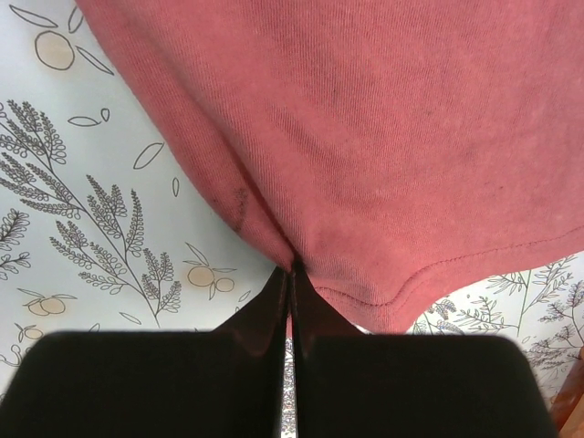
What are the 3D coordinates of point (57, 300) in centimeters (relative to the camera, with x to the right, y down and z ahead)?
(-9.4, 3.1, 14.2)

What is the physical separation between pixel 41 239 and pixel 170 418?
0.123 metres

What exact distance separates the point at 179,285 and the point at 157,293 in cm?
1.0

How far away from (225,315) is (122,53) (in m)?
0.112

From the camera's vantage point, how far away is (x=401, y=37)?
10.2cm

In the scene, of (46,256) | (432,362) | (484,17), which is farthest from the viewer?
(46,256)

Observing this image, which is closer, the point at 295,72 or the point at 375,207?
the point at 295,72

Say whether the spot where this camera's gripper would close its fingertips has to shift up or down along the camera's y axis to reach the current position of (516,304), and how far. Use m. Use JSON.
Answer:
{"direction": "down", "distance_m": 0.026}

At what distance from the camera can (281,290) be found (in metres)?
0.110

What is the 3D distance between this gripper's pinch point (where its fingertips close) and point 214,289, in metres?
0.033

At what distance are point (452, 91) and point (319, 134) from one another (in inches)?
1.76

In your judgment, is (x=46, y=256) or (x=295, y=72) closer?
(x=295, y=72)

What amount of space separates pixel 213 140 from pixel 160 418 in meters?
0.092

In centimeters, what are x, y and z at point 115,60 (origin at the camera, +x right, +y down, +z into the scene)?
(-4.6, -4.3, 9.3)

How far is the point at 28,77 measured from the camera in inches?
3.71

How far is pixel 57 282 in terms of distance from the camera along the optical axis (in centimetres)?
13.6

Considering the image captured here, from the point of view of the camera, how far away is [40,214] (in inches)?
4.66

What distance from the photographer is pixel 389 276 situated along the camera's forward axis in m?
0.156

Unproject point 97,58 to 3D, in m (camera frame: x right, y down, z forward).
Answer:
(-0.052, -0.044, 0.094)

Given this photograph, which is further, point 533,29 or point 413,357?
point 533,29

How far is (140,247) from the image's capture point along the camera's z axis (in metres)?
0.133

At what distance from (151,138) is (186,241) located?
42 mm

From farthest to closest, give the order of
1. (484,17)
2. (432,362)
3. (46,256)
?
(46,256)
(484,17)
(432,362)

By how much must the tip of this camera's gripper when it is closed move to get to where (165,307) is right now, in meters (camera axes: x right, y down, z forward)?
(-0.053, 0.017, 0.004)

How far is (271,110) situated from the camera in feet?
0.356

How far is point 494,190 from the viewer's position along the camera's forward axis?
14.2cm

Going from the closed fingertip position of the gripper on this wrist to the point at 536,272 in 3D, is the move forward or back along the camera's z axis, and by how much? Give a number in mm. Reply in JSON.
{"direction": "forward", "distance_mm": 34}
